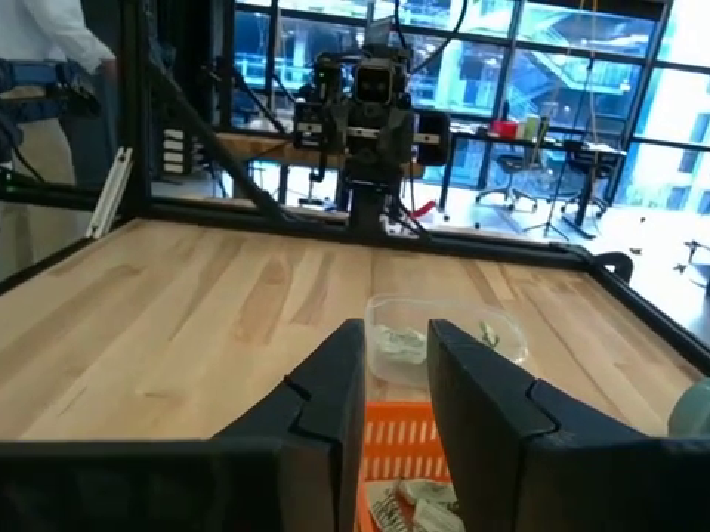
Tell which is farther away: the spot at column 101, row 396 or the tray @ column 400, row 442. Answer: The spot at column 101, row 396 is further.
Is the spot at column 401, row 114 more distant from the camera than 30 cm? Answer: yes
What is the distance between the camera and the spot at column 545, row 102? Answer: Its depth is about 391.0 cm.
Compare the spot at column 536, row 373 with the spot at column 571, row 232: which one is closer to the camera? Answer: Should be the spot at column 536, row 373.
